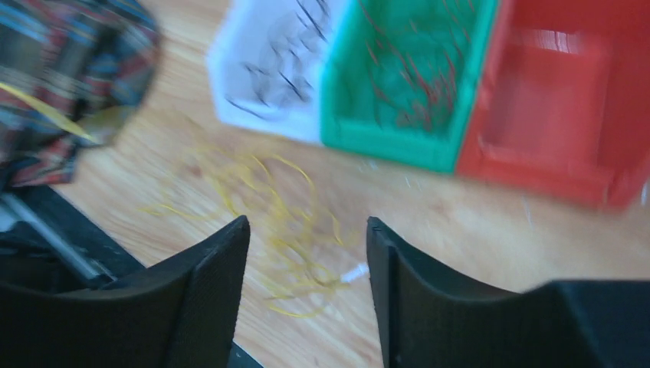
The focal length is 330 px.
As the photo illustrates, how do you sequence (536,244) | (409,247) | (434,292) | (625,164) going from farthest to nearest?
1. (536,244)
2. (625,164)
3. (409,247)
4. (434,292)

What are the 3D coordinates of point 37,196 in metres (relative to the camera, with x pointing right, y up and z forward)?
(-0.371, -0.019, 0.426)

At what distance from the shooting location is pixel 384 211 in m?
0.309

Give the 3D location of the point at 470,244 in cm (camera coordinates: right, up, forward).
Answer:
(12.7, -5.4, 28.1)

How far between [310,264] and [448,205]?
13.8 centimetres

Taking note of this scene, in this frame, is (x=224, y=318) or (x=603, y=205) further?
(x=603, y=205)

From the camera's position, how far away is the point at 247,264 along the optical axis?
0.325 meters

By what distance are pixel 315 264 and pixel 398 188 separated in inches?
4.19

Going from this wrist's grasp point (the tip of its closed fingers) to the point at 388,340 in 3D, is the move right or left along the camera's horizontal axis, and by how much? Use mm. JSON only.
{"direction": "right", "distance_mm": 26}

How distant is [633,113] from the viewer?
0.790 feet

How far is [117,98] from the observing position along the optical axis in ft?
1.367

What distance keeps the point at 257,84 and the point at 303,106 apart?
61 mm

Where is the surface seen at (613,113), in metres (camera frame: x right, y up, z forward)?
(0.241, 0.057, 0.270)

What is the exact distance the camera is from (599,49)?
0.304 metres

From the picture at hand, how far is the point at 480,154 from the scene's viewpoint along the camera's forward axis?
0.258m

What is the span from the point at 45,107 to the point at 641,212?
23.69 inches

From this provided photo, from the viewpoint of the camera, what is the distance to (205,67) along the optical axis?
0.425m

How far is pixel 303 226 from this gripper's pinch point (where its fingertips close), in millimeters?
177

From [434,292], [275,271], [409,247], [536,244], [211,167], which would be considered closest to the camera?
[434,292]

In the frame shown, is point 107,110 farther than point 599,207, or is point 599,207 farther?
point 107,110

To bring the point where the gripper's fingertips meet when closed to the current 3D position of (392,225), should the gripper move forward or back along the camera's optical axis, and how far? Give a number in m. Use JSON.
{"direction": "forward", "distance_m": 0.154}

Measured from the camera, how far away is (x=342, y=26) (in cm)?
28.9

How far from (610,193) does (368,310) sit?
202 millimetres

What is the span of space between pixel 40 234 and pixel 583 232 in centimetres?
57.5

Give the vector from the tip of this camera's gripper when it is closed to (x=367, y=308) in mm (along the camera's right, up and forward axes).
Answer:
(46, -90, 137)

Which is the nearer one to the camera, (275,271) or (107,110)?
(275,271)

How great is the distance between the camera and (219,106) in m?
0.341
